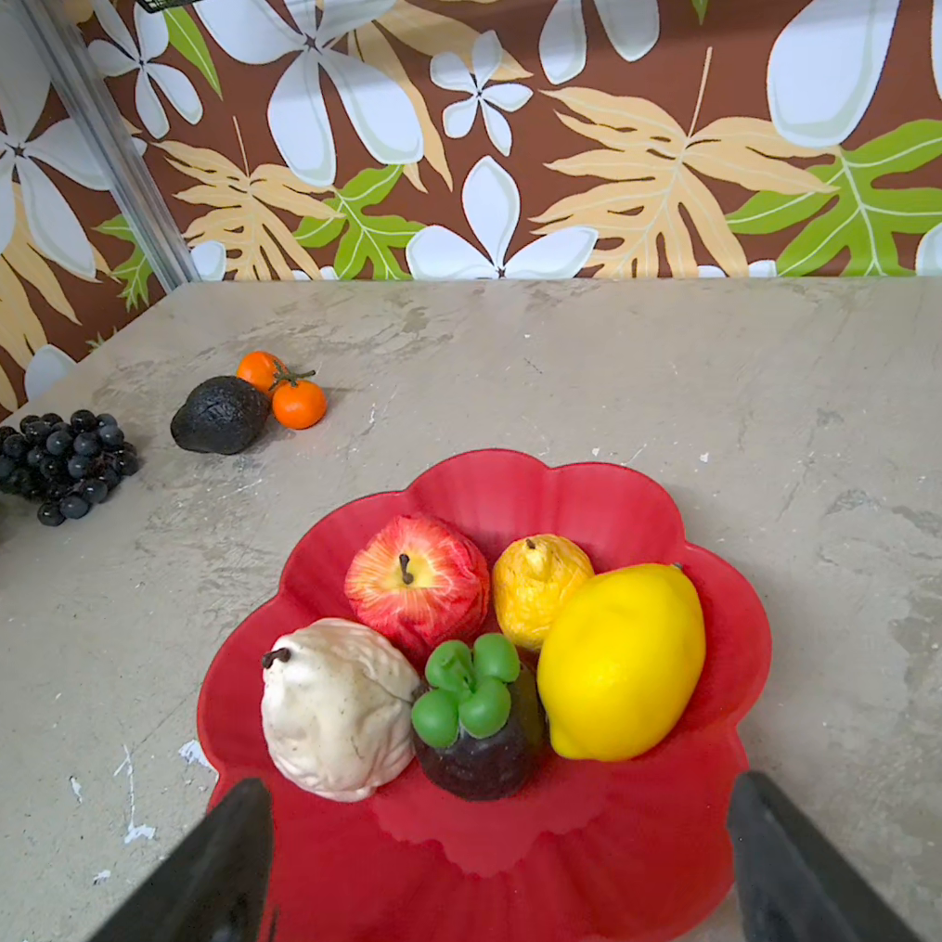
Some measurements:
**Camera's view: is rightward or leftward the way to push the dark round fruit seen at x=479, y=719 so it ends up touching the smooth lemon seen at x=622, y=663?**
rightward

**Which edge of the image, left or right, should be trimmed inward to remove the streaked red apple seen at x=415, y=580 while keeping the smooth lemon seen at x=622, y=663?**
left

